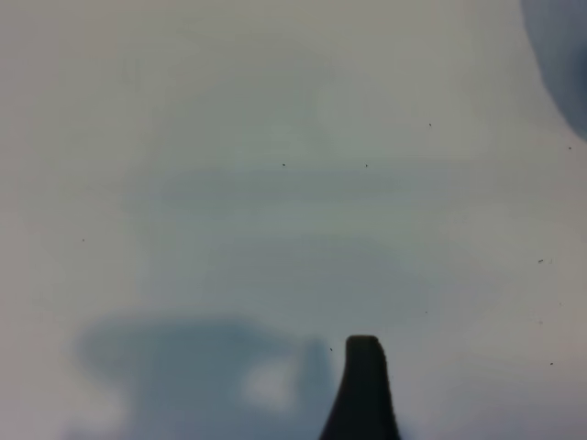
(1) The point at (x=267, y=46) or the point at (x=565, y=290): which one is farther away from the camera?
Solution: point at (x=267, y=46)
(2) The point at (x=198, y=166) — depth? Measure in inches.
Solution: 14.3
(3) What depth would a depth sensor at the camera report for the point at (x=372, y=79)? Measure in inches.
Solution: 15.7
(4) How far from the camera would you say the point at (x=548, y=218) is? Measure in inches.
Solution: 13.9
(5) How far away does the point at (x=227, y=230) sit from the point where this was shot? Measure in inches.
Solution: 13.7
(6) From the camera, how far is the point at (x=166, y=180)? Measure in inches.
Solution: 14.1
